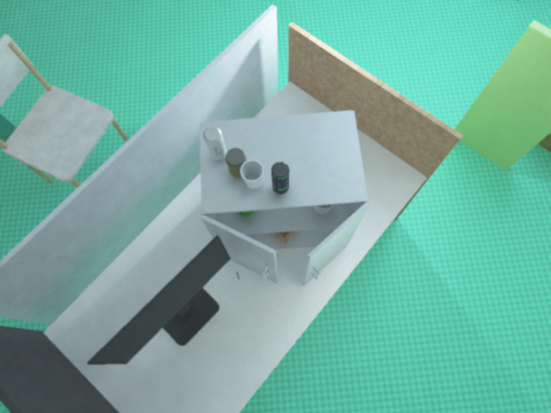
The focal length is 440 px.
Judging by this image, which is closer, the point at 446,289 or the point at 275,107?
the point at 275,107

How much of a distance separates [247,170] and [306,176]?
0.187 metres

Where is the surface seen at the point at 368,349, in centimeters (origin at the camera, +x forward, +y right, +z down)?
(229.7, 49.0, 75.2)

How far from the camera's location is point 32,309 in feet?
5.784

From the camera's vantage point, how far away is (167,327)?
5.719ft

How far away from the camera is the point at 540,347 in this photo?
2284mm

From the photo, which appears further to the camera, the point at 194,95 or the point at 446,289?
the point at 446,289

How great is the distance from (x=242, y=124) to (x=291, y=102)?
698 millimetres

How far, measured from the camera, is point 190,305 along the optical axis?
5.746 ft

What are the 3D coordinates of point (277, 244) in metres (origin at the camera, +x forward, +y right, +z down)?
(1.847, 0.009, 0.162)

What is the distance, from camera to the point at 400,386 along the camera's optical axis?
7.331 feet

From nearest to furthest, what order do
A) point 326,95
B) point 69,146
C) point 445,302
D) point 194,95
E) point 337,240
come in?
point 337,240 → point 194,95 → point 326,95 → point 69,146 → point 445,302

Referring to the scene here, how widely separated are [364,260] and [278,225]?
1.009 metres

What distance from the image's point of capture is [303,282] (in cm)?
171.3

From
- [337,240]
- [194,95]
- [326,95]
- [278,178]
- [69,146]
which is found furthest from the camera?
[69,146]

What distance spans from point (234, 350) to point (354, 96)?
114.9 centimetres

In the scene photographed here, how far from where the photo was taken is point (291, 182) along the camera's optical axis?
1.378 meters

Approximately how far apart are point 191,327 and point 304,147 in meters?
0.859

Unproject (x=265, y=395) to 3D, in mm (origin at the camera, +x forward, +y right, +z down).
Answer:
(2235, -51, 964)

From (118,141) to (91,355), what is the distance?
56.90 inches

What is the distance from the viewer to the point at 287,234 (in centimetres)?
185.8

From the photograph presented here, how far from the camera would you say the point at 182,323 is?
1747 millimetres

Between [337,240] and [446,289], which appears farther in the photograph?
[446,289]
